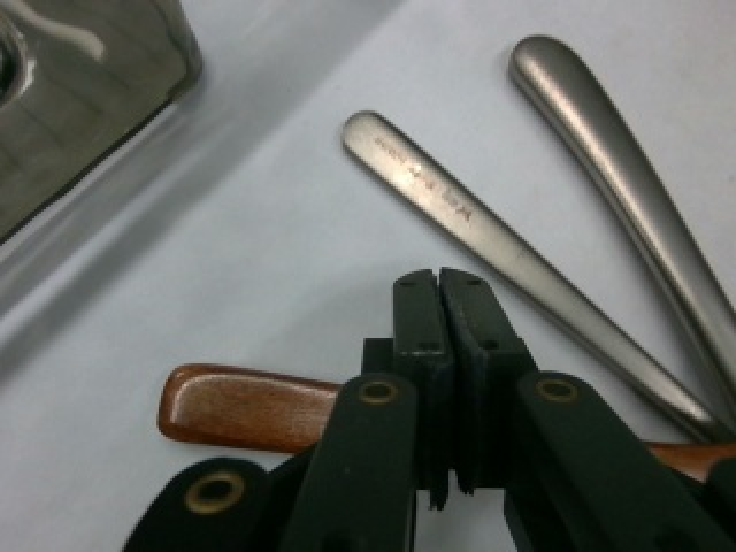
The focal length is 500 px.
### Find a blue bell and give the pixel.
not in frame

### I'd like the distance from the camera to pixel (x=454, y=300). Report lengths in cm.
approx. 8.7cm

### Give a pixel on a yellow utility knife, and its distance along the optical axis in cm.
not in the image

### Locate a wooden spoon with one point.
(x=254, y=410)

